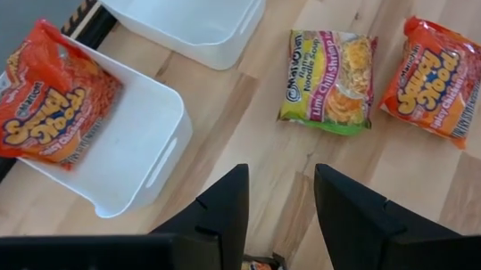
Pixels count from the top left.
Operator: Which half of the photo would you search to find the packet seen at 42,117, left or right?
Robot: Left
Operator: Should the operator aim the camera further left or right to frame the packet seen at 42,117 in the middle?
Robot: Left
